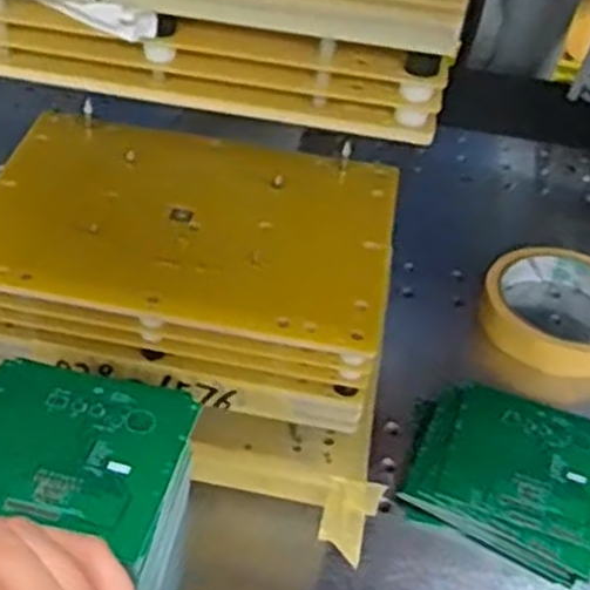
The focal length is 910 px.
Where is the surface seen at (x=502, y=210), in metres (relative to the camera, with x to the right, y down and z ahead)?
(0.143, -0.057, 0.659)

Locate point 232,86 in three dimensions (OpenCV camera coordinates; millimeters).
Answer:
(-22, -73, 329)

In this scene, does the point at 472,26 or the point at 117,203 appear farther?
the point at 472,26

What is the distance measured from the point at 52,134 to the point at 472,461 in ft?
0.90

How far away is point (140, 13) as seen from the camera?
1.013ft

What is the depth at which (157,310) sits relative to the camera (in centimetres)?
39.7

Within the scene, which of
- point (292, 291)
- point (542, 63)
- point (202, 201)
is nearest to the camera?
point (292, 291)

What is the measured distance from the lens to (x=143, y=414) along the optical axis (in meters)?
0.36

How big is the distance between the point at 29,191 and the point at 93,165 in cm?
3.7

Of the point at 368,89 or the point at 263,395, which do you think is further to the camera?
the point at 263,395

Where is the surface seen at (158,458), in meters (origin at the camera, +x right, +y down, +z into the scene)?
(-0.052, 0.063, 0.346)

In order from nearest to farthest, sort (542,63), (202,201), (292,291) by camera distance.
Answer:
(292,291)
(202,201)
(542,63)

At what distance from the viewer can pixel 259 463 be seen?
0.44 m

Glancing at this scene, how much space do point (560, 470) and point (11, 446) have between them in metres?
0.26

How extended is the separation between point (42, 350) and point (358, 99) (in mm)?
187

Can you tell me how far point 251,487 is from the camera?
432mm

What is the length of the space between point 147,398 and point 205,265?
3.07 inches

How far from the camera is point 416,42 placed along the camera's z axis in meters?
0.30

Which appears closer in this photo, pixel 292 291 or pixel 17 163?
pixel 292 291

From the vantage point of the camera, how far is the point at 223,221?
1.463 ft

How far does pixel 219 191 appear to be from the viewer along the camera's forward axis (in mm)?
463

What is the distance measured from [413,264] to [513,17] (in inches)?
15.07

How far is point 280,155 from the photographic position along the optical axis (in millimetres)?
493
